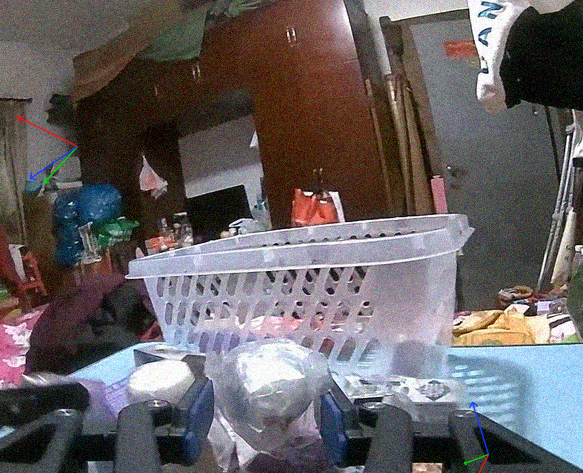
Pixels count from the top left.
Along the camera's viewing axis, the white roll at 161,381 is 0.19 m out.
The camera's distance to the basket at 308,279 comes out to 0.27 m.
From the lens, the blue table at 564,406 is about 0.22 m away.
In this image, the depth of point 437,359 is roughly 0.28 m.
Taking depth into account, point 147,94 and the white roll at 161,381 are 3.26 m apart.
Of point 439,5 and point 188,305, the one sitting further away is point 439,5.
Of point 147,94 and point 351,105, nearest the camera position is point 351,105.
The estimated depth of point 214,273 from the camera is 0.29 m.
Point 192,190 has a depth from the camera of 3.53 m.
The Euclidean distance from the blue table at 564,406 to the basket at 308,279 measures 0.20 m.
